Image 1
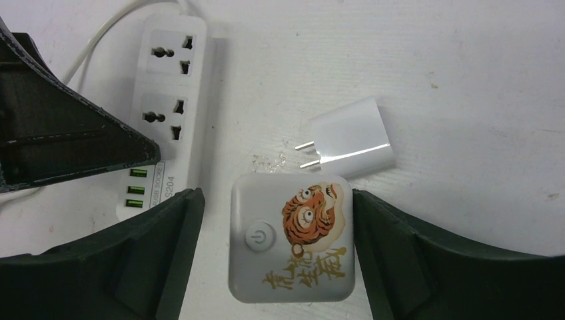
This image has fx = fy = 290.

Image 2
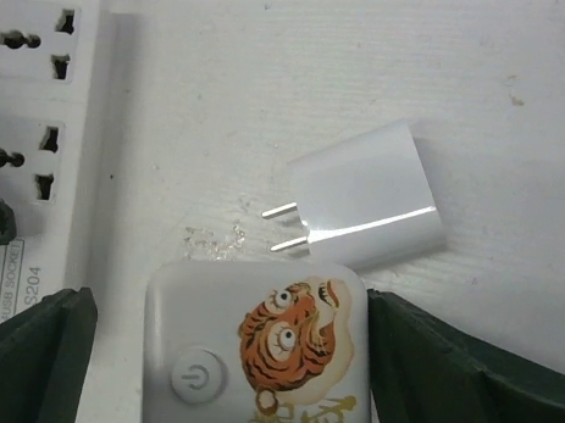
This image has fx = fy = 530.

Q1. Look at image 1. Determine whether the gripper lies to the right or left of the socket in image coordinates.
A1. right

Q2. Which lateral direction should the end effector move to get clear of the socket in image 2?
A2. right

